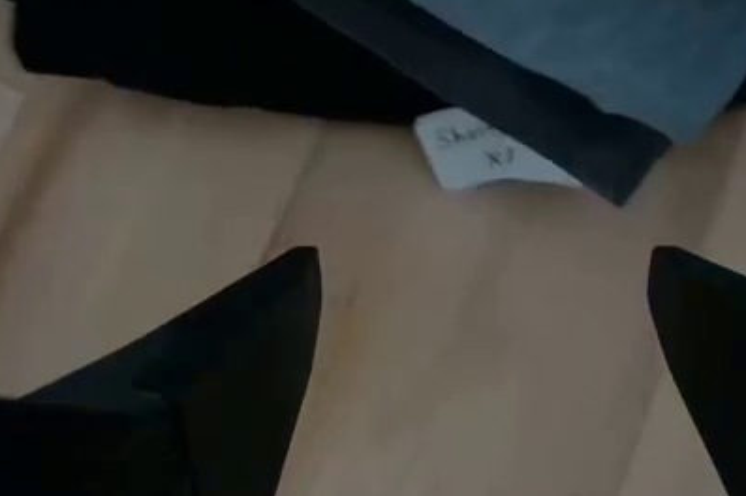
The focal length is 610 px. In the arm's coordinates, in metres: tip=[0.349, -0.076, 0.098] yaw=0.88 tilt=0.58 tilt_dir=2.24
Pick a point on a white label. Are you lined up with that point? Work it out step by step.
White label: pixel (478, 153)
Going straight down, the gripper lands at: (430, 291)
Gap right in the image ≈ 0.015 m
Gap up in the image ≈ 0.046 m
Image right, in the arm's axes = (cos(yaw), sin(yaw)) = (cos(0.88), sin(0.88)) = (0.637, 0.771)
Image up, in the arm's axes = (-sin(yaw), cos(yaw)) = (-0.771, 0.637)
Move = gap right × image right + gap up × image up = 0.015 × (0.637, 0.771) + 0.046 × (-0.771, 0.637) = (-0.026, 0.041) m
Target = tip + move = (0.349, -0.076) + (-0.026, 0.041) = (0.323, -0.035) m
Length of the move = √((-0.026)² + 0.041²) = 0.049 m
Lined up (within 0.02 m)? 0.049 ≥ 0.02, so no
